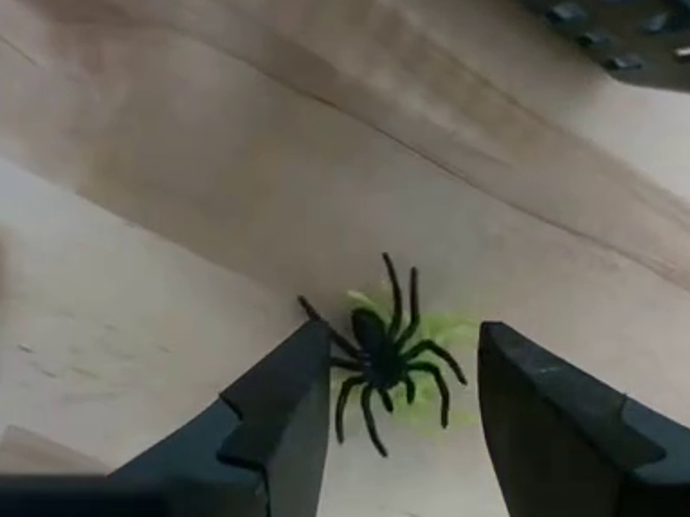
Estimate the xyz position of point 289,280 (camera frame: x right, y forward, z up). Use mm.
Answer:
(-11, 113, -4)

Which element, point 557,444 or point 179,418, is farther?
point 179,418

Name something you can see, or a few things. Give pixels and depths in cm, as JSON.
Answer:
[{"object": "black spider", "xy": [386, 368], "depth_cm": 11.6}]

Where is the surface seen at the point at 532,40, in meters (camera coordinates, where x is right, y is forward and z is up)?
(0.037, 0.113, 0.043)

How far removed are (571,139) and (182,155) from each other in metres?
0.076

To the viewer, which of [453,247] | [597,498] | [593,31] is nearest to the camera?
[597,498]

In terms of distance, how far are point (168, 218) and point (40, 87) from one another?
3.2 cm

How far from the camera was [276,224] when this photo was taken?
11.2 centimetres

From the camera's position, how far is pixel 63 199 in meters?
0.107

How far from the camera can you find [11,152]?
105mm

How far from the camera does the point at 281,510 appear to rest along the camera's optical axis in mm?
65

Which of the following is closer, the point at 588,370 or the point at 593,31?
the point at 593,31

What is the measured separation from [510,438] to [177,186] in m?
0.072

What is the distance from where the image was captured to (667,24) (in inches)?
2.92

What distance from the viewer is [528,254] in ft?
0.386

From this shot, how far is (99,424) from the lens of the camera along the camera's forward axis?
113mm

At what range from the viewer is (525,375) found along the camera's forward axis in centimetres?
8.3
